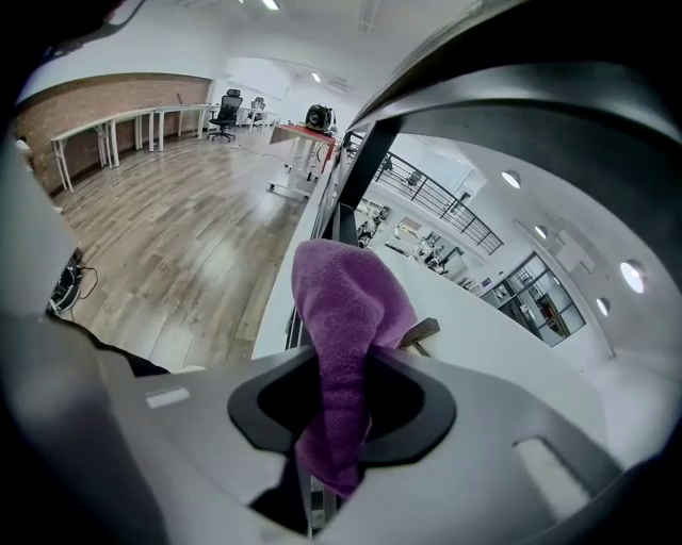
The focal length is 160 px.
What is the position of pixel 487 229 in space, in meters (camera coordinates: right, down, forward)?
(5.513, -1.476, 4.813)

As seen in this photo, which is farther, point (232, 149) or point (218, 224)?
point (232, 149)

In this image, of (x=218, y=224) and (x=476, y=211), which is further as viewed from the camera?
(x=476, y=211)

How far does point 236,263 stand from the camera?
95.8 cm

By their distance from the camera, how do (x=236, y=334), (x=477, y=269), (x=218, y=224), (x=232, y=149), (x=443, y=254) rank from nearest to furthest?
(x=236, y=334) → (x=218, y=224) → (x=232, y=149) → (x=477, y=269) → (x=443, y=254)

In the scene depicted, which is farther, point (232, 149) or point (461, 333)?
point (232, 149)

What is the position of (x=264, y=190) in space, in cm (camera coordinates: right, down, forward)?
(-95.6, -95.5, 173.6)

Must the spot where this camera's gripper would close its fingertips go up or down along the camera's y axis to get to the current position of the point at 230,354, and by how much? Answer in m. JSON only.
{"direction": "down", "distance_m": 0.363}

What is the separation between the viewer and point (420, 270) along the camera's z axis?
2041 millimetres

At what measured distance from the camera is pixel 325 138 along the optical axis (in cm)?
158.8

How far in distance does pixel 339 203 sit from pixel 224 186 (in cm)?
197.3

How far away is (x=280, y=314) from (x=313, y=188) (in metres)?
2.048

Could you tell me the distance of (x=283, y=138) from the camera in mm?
1600

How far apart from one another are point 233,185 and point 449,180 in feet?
23.254

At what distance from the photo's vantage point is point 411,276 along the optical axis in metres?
2.172

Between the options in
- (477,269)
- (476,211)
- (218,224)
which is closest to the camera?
(218,224)

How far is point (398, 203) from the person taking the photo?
435.1 centimetres

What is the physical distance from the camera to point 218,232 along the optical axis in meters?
1.054

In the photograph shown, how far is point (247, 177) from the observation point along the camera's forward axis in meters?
1.811

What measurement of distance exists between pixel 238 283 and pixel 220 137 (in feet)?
14.851

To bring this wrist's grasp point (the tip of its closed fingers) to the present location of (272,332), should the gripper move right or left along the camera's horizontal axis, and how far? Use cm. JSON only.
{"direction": "left", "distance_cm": 33.1}

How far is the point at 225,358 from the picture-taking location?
1.956 ft

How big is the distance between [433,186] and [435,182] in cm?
51.6

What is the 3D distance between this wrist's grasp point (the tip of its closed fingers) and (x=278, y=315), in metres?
0.756

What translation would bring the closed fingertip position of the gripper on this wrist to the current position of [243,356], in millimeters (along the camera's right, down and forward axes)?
(-471, 371, 534)

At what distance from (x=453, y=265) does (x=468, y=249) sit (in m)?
2.249

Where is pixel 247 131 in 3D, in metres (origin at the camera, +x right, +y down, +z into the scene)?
(-3.129, -4.495, 3.842)
